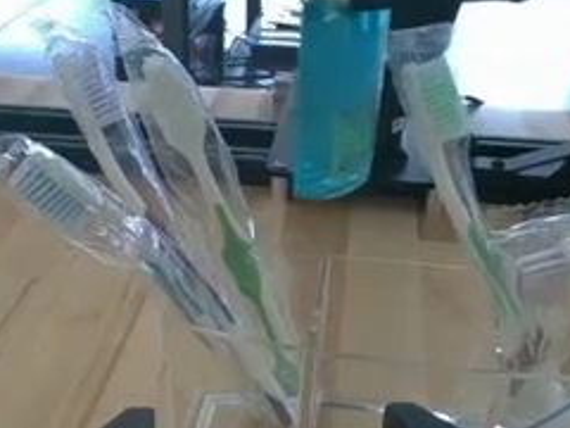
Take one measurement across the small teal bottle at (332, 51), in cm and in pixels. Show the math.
Actual span ≈ 2.6 cm
Endpoints: (299, 48), (384, 58)
Span in pixels = sqrt((384 - 299)^2 + (58 - 48)^2) = 86 px
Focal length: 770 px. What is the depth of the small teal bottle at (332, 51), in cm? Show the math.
Distance from the camera = focal length * actual span / span in pixels = 770 * 2.6 / 86 = 23.3 cm
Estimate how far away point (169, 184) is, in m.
0.256
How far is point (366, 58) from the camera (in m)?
0.237
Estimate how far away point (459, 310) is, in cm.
42.9
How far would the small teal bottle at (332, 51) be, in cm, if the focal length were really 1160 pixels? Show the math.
Distance from the camera = focal length * actual span / span in pixels = 1160 * 2.6 / 86 = 35.1 cm
